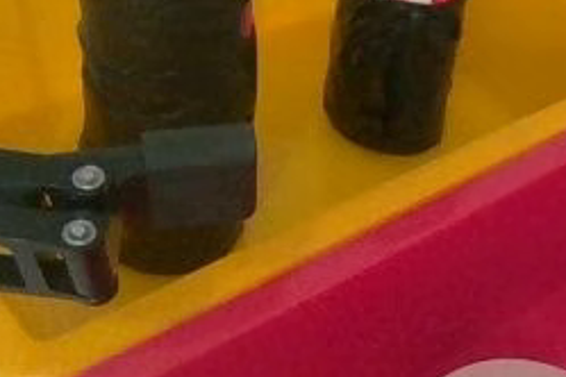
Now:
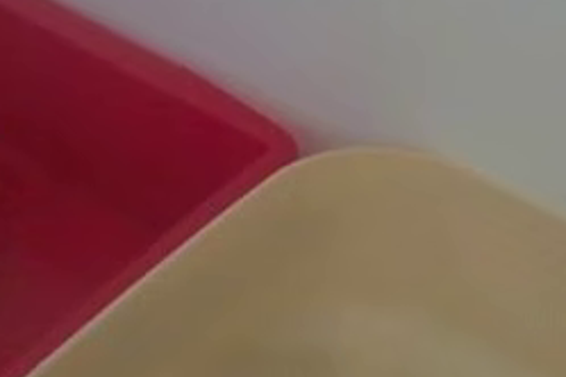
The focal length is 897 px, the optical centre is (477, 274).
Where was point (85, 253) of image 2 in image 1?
out of view
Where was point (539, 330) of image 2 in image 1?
out of view
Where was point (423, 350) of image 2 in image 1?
out of view
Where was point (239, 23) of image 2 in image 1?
out of view
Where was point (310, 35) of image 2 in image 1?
out of view
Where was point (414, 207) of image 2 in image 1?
out of view
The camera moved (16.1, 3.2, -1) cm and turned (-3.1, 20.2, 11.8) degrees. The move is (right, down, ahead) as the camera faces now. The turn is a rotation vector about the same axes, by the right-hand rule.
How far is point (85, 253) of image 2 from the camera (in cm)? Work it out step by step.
Same point in image 1: out of view, so can't triangulate
Depth ≈ 31.6 cm
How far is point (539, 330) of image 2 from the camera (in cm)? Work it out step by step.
Same point in image 1: out of view, so can't triangulate
Depth ≈ 31.6 cm
